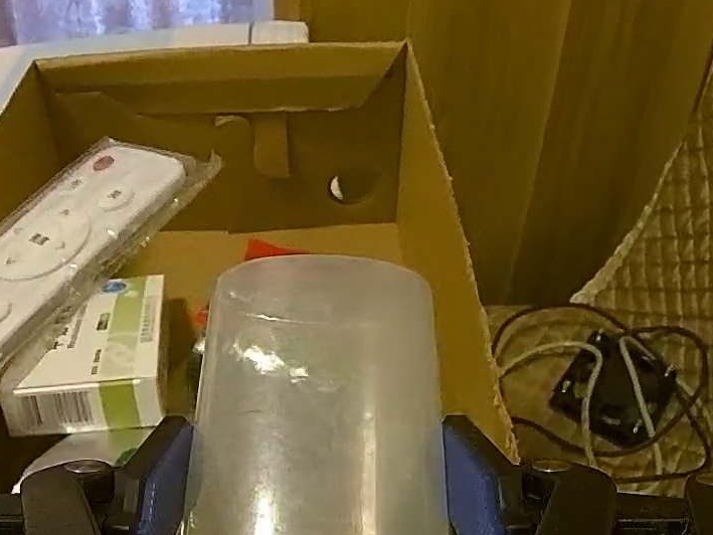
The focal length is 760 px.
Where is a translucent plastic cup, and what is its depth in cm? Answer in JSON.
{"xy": [315, 516], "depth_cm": 11.9}
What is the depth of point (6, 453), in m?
0.319
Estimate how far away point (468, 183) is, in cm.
85.9
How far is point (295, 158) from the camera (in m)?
0.435
